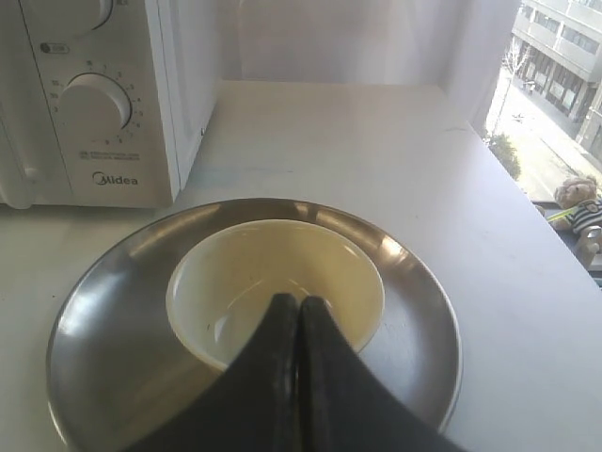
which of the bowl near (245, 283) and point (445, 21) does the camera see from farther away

point (445, 21)

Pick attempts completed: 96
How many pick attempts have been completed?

96 pick attempts

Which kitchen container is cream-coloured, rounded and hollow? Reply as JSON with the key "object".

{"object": "bowl"}

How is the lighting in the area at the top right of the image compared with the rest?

Brighter, with strong daylight

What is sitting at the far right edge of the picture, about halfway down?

It is a stuffed toy wearing striped clothing.

